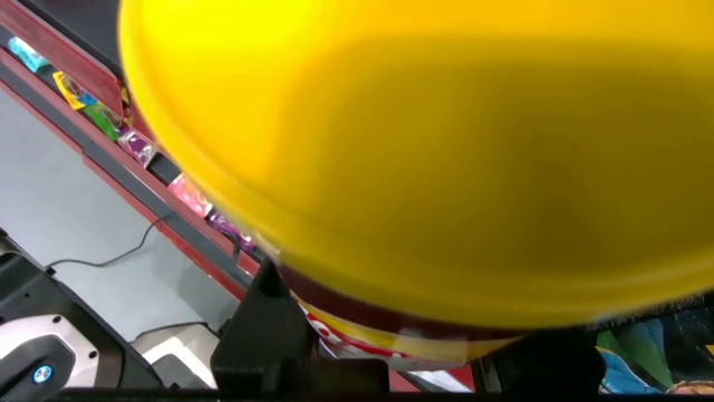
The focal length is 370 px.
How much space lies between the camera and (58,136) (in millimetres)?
1338

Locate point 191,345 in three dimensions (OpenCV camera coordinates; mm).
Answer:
(-406, 353, 900)

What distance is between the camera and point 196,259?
44.44 inches

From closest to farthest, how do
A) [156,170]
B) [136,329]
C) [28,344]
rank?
[28,344] → [156,170] → [136,329]

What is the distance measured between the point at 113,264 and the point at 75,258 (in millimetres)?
124

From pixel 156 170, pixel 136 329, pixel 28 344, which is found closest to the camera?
pixel 28 344

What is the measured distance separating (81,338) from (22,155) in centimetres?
132.8

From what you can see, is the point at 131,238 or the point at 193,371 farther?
the point at 131,238

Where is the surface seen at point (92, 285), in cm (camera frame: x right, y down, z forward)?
(-82.9, 26.0, 114.5)

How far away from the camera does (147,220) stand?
120.7 centimetres

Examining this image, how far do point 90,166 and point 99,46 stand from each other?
114.8cm

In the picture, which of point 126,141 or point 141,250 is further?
point 141,250

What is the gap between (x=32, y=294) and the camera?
399 mm

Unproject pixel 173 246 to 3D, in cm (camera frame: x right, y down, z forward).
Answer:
(-58.8, 14.1, 117.7)

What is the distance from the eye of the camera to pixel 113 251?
3.856ft

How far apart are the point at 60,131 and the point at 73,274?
548 mm

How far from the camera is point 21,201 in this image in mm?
1237

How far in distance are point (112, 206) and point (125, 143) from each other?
0.573 metres

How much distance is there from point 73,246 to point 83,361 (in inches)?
40.97

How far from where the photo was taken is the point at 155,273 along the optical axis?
1157 millimetres

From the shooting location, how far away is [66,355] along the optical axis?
0.369 metres

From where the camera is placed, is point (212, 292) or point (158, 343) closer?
point (158, 343)

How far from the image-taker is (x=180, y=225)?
1159mm
